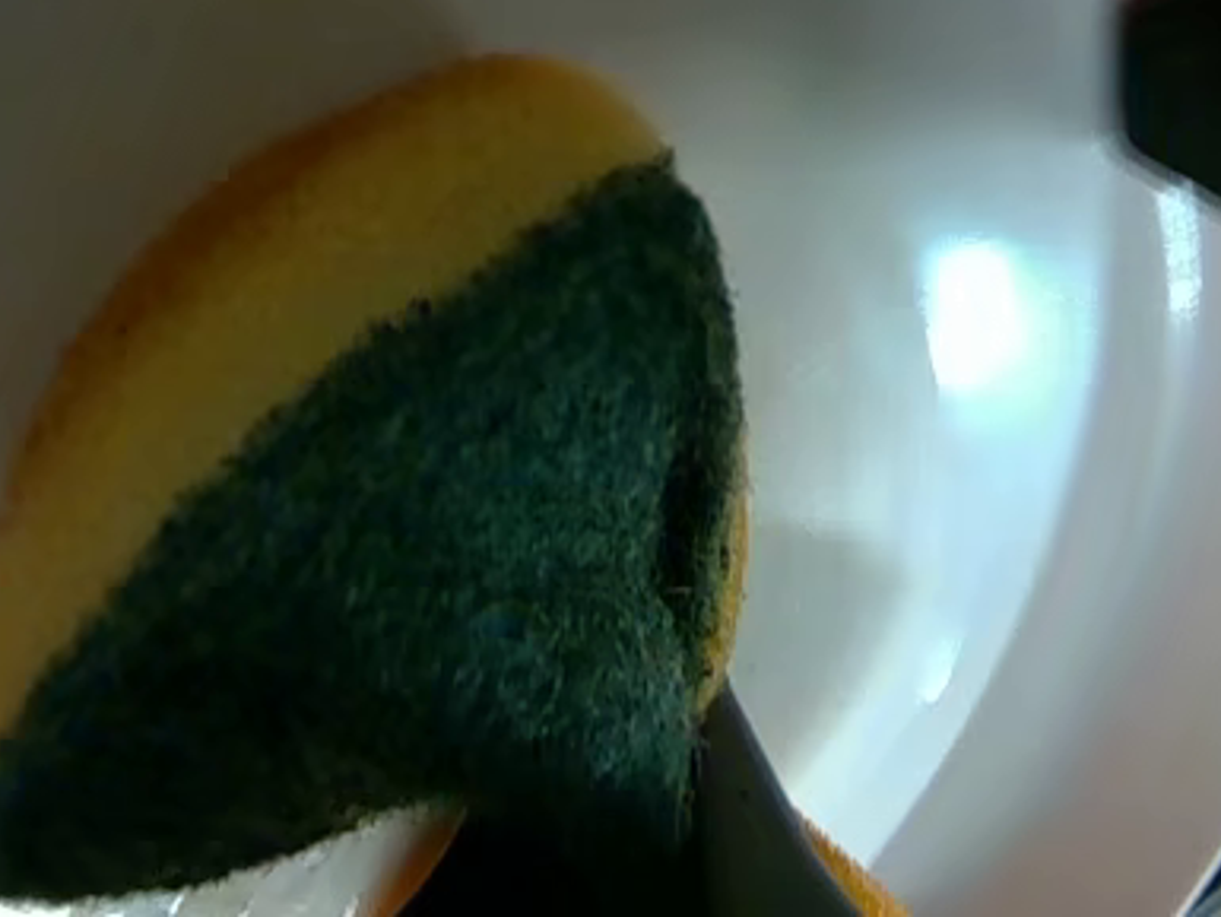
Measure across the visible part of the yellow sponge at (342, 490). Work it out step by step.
Physical size ≈ 4.8 cm
Edge pixels: (331, 834), (355, 105)
Size in pixels = sqrt((355 - 331)^2 + (834 - 105)^2) = 729 px
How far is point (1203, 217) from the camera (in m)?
0.107
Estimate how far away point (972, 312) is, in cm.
9.7
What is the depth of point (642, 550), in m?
0.066
